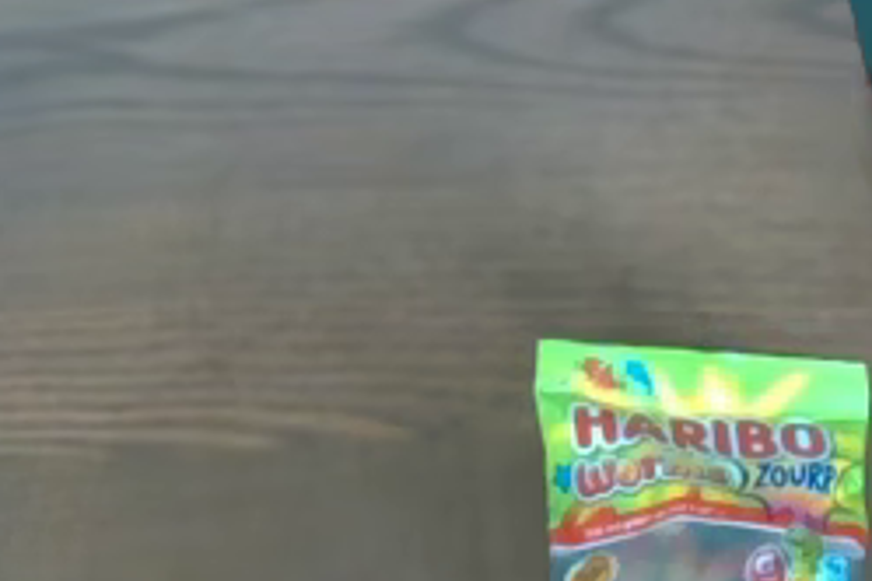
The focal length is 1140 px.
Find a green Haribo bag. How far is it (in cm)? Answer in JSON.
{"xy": [702, 558], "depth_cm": 43.4}
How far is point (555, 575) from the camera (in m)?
0.460
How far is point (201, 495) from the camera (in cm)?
49.6
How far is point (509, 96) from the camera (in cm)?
60.3
